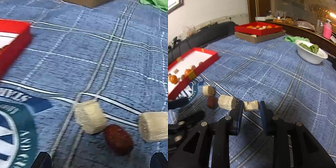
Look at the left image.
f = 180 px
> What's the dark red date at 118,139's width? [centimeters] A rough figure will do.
2
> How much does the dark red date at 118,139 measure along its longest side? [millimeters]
28
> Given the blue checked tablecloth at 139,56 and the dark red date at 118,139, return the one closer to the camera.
dark red date
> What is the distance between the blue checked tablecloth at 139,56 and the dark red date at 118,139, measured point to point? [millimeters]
151
